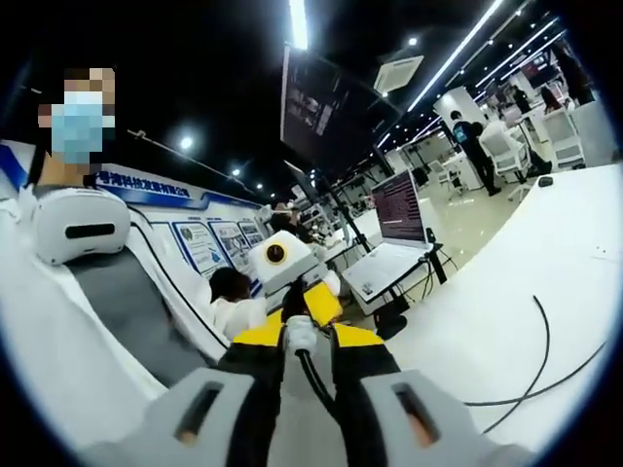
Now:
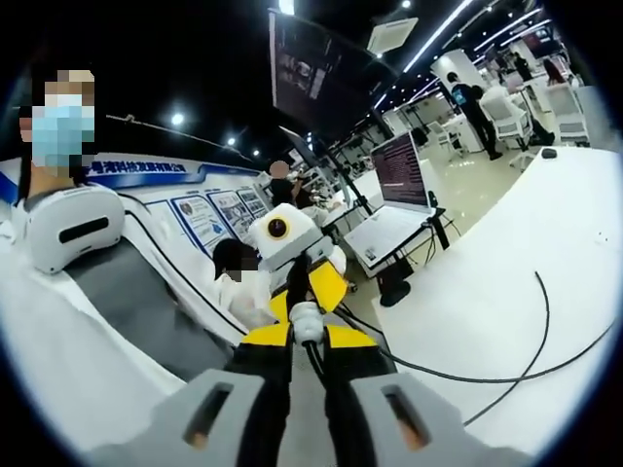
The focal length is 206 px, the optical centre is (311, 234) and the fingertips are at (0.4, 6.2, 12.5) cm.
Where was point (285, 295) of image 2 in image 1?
[280, 312]
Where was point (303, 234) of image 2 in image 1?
[300, 260]
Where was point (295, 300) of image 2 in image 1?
[290, 314]
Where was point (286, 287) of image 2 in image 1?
[282, 306]
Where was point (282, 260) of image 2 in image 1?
[279, 284]
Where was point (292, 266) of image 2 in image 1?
[288, 289]
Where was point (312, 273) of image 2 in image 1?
[308, 293]
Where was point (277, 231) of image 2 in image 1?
[276, 256]
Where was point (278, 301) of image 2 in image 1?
[273, 317]
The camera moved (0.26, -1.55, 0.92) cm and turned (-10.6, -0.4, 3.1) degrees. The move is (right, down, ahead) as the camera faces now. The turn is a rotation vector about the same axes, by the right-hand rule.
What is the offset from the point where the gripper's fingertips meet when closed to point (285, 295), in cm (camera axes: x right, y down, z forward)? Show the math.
Same point in image 1: (280, 312)
Lens distortion: too large to triangulate
Estimated depth: about 16.7 cm
Right of the camera: about -2.1 cm
Down from the camera: about 5.1 cm
From the fingertips = (right, down, depth) - fingertips = (-2.1, 5.1, 16.7) - (0.4, 6.2, 12.5) = (-2.5, -1.1, 4.2) cm
If I closed now, would that point be between the fingertips? no
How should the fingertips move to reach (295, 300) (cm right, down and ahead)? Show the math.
Same point in image 1: (290, 314)
Lens distortion: too large to triangulate
Estimated depth: about 17.0 cm
Right of the camera: about -1.3 cm
Down from the camera: about 5.6 cm
From the fingertips = (right, down, depth) - fingertips = (-1.3, 5.6, 17.0) - (0.4, 6.2, 12.5) = (-1.7, -0.6, 4.5) cm
If I closed now, would that point be between the fingertips? no
